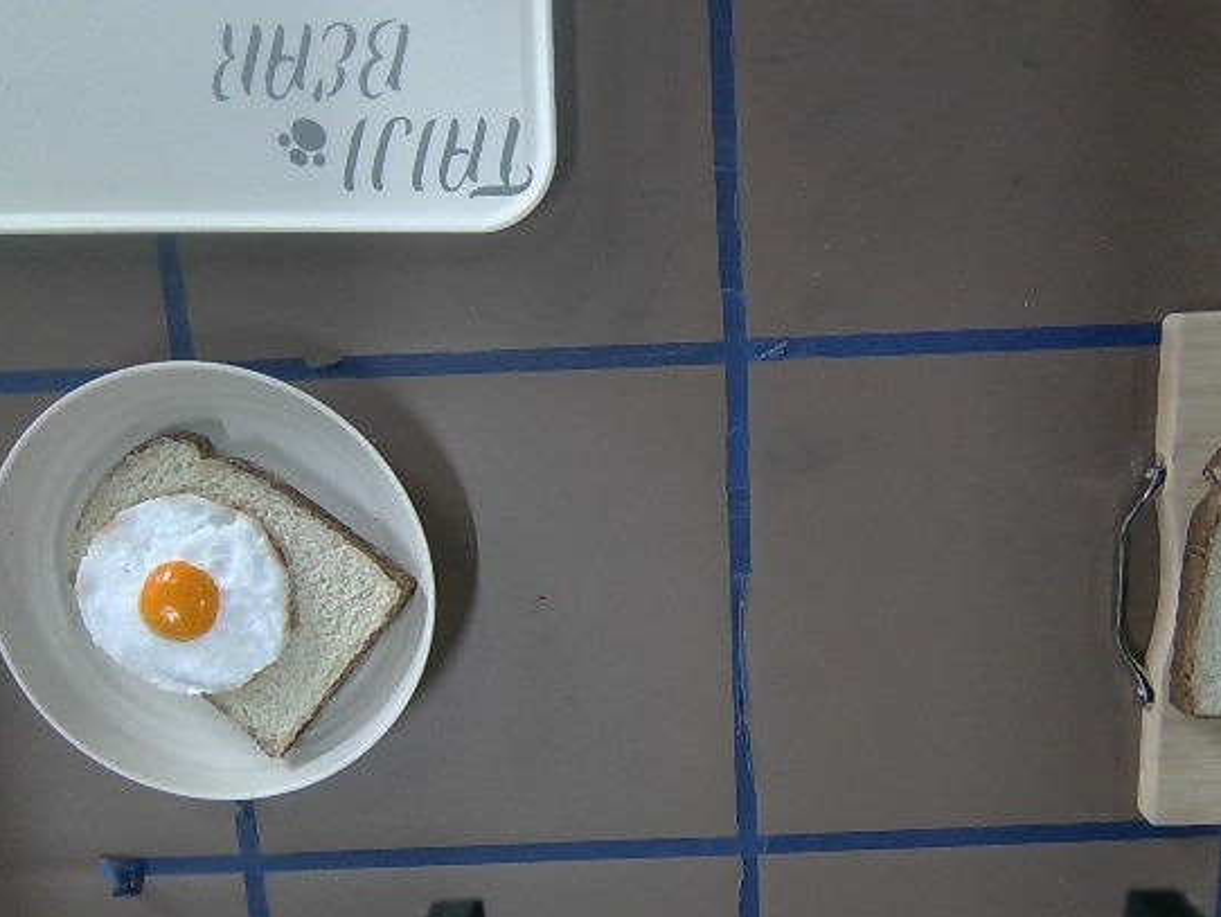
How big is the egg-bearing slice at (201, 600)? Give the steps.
Actual span ≈ 9.4 cm
Opposite edges: (91, 545), (285, 642)
Apparent span = √((285 − 91)² + (642 − 545)²) = 217 px
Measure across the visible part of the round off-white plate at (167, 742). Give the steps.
Actual span ≈ 19.8 cm
Opposite edges: (215, 366), (215, 798)
Apparent span = 798 − 366 = 432 px
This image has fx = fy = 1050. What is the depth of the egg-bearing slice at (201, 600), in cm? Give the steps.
Distance = focal length × actual span / apparent span = 1050 × 9.4 / 217 = 45.5 cm
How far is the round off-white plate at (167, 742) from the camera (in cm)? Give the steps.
Distance = focal length × actual span / apparent span = 1050 × 19.8 / 432 = 48.1 cm
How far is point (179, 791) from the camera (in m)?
0.479
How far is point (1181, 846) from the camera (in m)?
0.514
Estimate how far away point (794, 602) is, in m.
0.488
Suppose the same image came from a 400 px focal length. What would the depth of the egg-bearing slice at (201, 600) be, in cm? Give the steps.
Distance = focal length × actual span / apparent span = 400 × 9.4 / 217 = 17.3 cm
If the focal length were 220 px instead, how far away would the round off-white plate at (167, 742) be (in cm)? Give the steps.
Distance = focal length × actual span / apparent span = 220 × 19.8 / 432 = 10.1 cm
